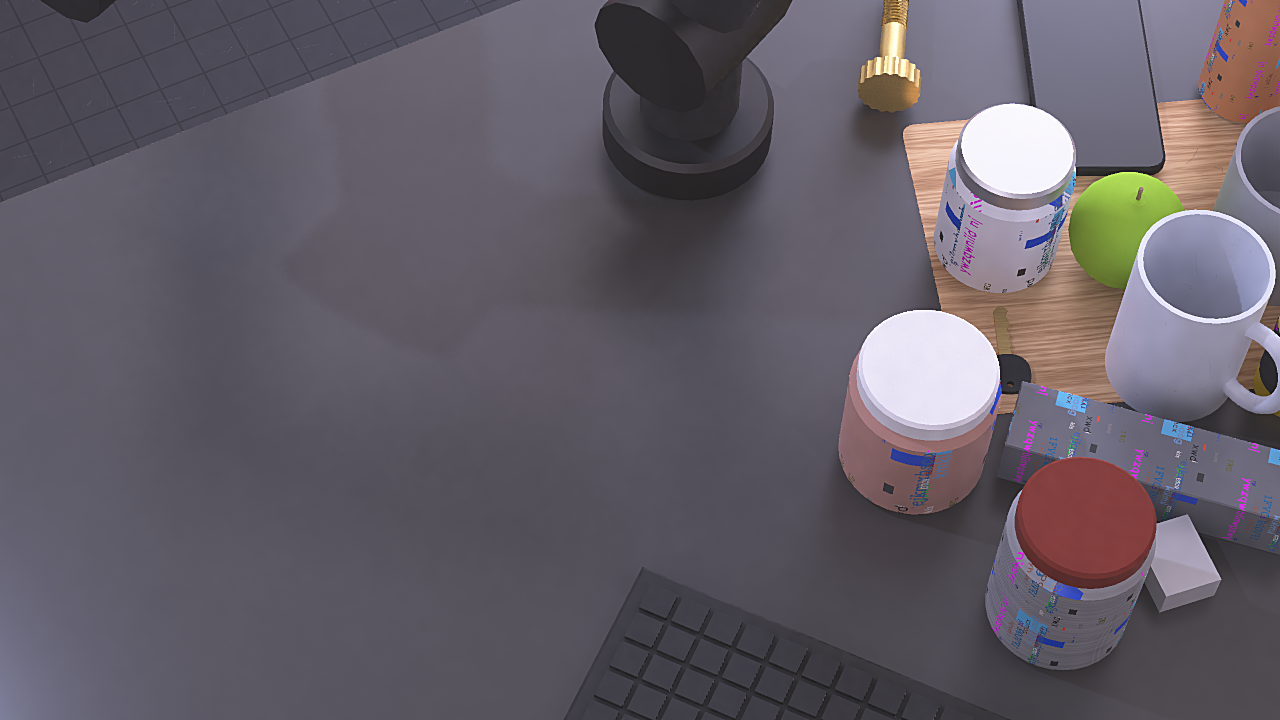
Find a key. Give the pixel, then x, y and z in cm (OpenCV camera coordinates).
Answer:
(1008, 360), at (21.4, 0.0, 148.9)

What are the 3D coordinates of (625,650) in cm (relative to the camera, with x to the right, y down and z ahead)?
(-0.8, 15.5, 137.1)

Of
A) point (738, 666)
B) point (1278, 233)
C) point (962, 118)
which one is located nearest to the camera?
point (738, 666)

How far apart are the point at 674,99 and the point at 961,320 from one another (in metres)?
0.216

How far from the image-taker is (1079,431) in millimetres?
1427

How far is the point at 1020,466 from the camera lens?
1434mm

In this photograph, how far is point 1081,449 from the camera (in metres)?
1.420

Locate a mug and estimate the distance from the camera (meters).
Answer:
[1180,346], 1.409 meters

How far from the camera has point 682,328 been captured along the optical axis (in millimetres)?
1501

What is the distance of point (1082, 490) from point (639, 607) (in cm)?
24.6

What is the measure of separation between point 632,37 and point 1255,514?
43.6 cm

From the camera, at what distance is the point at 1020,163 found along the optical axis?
1.447 m

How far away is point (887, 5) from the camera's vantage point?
160.4 centimetres

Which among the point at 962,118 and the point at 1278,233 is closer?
the point at 1278,233

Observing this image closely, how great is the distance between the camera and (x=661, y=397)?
4.842 ft

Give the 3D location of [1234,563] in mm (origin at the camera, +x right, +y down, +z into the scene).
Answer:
(330, 113, 1426)

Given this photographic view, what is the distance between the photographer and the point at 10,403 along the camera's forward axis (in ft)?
4.806

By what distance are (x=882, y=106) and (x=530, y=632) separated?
1.363 feet

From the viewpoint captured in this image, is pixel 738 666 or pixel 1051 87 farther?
pixel 1051 87
